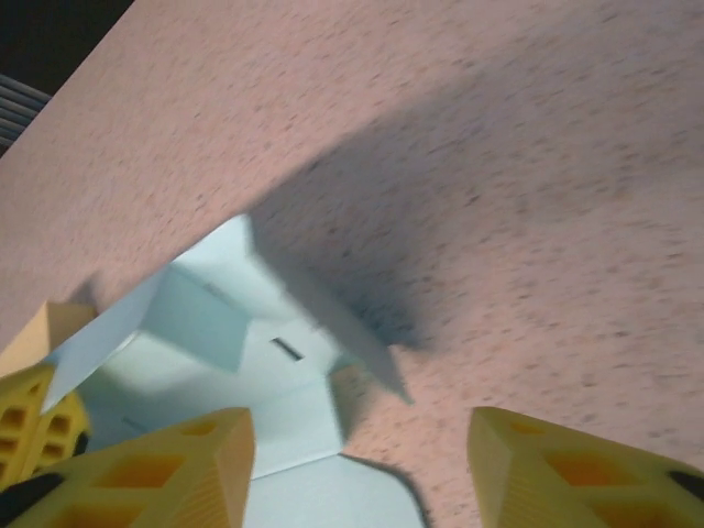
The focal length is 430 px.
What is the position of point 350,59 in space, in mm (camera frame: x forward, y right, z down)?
(255, -2, -124)

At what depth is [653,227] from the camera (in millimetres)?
159

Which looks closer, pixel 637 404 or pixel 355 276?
pixel 637 404

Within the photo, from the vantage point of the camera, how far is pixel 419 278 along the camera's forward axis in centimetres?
21.0

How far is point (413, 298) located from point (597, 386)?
0.281 ft

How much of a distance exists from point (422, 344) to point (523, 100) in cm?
12.1

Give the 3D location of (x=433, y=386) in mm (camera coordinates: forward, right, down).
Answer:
(199, 37, 55)

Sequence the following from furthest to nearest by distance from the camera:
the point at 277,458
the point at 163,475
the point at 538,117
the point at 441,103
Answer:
the point at 277,458 > the point at 441,103 > the point at 538,117 > the point at 163,475

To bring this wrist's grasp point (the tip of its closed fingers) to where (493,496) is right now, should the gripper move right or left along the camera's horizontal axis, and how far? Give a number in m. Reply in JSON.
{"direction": "right", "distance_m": 0.024}

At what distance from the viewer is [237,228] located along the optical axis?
0.17 meters

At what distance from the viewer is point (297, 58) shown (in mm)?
281

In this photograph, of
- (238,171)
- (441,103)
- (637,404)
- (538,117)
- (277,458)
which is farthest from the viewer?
(238,171)

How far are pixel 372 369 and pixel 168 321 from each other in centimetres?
8.5

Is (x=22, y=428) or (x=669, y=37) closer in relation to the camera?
(x=669, y=37)

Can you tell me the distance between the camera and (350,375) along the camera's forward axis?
225 mm

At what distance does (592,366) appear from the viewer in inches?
6.47

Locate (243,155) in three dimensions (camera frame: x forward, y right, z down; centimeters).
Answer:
(29.8, -7.6, -7.8)

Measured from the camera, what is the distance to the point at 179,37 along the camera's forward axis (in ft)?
1.21

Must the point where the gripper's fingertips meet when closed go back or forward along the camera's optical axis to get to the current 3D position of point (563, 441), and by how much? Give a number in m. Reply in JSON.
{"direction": "back", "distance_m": 0.021}

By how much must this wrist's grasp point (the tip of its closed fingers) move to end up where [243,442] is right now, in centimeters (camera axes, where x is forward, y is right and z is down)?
(-0.6, -2.4, 0.1)

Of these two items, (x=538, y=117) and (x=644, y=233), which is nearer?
(x=644, y=233)

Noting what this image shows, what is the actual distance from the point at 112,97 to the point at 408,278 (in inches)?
15.00

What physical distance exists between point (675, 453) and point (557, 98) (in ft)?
0.47

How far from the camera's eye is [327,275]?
24.2 cm

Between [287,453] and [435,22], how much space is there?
0.25 metres

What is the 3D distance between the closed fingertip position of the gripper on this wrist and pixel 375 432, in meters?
0.13

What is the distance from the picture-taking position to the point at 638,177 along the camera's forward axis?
16.4cm
